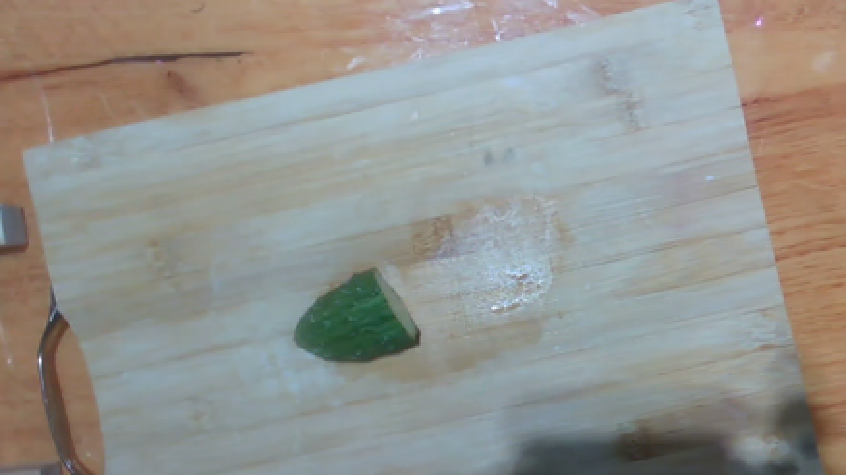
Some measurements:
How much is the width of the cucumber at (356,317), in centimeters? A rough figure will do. 5
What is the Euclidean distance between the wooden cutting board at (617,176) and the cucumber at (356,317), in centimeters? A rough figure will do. 14
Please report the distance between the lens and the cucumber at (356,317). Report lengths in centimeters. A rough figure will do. 37
